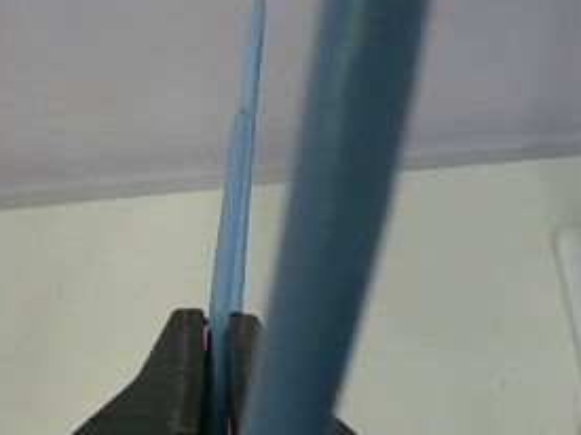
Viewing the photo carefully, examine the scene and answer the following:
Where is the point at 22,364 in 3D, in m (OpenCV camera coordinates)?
(-0.224, 0.122, 0.673)

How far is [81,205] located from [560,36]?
1.444ft

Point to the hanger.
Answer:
(362, 110)

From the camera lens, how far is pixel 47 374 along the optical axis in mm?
667

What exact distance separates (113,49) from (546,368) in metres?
0.417

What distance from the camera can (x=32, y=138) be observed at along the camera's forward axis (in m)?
0.720

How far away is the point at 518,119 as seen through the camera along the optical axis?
755mm

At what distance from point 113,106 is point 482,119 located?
0.326 meters

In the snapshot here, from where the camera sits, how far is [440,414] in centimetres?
63.3

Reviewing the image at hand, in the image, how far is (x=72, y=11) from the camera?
606mm

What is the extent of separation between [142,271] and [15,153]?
16.0 cm

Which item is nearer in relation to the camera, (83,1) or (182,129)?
(83,1)

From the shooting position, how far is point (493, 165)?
2.503 ft

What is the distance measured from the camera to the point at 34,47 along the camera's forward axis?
632mm

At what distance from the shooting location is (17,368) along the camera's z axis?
0.670 m

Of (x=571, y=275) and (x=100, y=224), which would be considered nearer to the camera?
(x=571, y=275)

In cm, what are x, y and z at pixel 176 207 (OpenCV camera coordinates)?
(-10.6, -0.9, 75.6)

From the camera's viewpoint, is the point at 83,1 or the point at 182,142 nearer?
the point at 83,1
